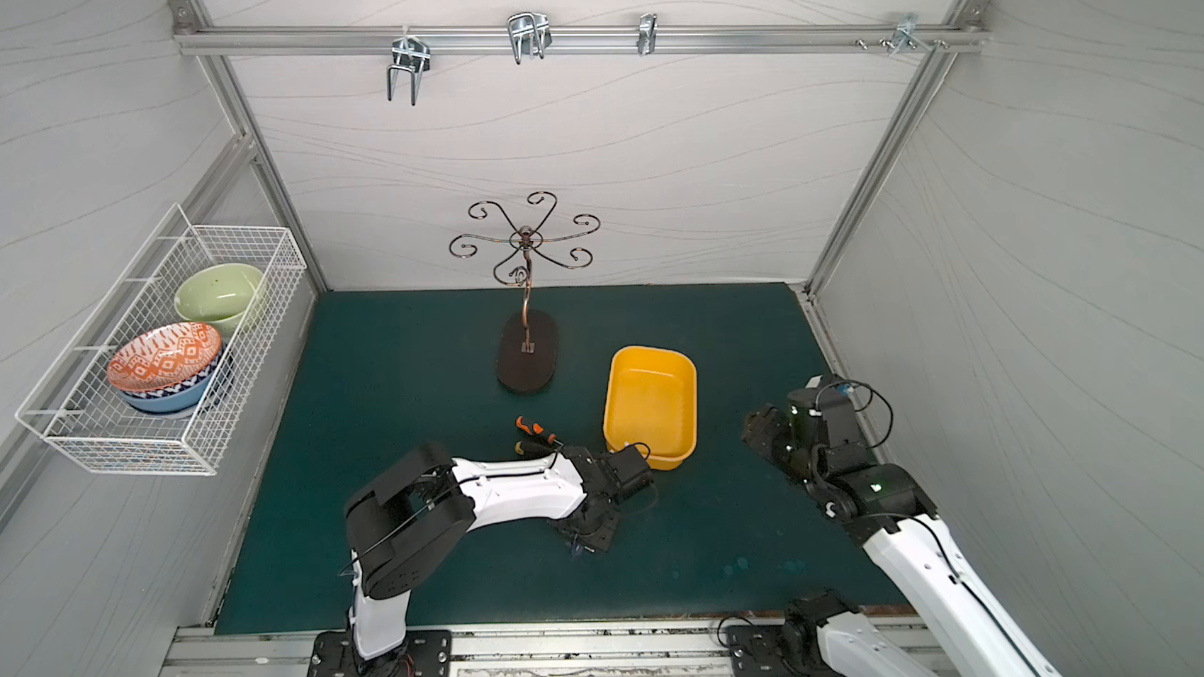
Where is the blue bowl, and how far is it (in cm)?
(185, 395), 58.1 cm
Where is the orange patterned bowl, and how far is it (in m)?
(181, 351), 0.657 m
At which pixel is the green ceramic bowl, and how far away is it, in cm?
(220, 294), 75.0 cm
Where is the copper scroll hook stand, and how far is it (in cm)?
(514, 269), 79.8 cm
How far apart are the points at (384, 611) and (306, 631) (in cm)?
31.1
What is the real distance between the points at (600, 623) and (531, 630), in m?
0.106
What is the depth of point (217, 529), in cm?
86.7
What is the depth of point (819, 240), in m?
1.174
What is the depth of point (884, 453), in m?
1.018
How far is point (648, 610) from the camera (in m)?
0.797
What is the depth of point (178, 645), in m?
0.772
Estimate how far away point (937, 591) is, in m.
0.460
